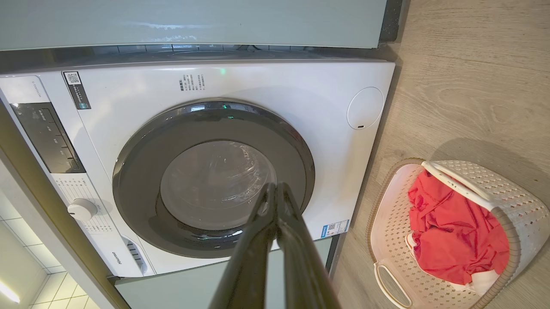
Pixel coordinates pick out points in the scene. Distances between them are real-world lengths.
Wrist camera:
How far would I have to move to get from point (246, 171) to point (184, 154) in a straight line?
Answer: around 16.6 centimetres
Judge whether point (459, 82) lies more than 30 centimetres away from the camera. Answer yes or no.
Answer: yes
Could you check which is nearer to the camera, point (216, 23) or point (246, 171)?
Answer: point (216, 23)
